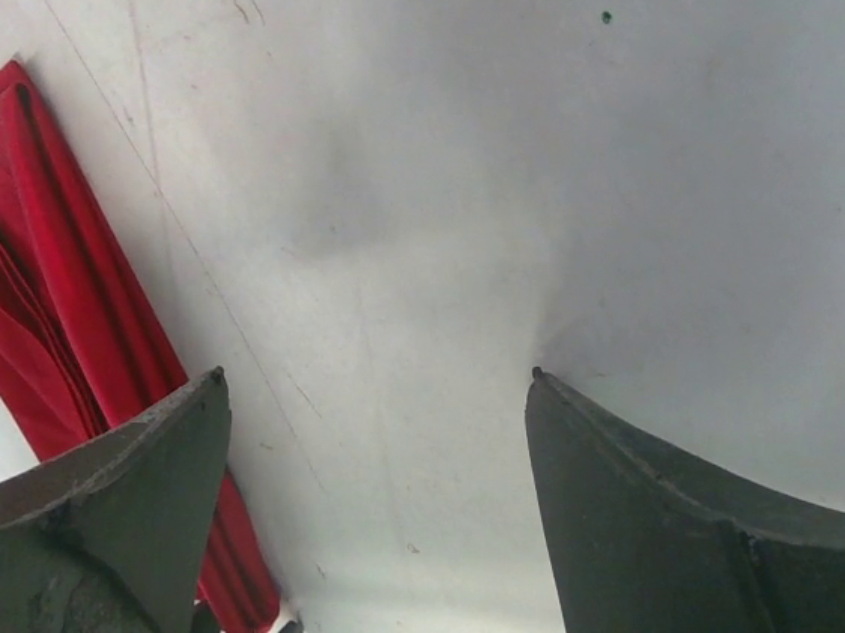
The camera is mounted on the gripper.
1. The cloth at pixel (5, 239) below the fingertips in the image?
Nope
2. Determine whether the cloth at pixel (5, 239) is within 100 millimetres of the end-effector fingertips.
Nope
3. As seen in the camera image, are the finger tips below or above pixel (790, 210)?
Below
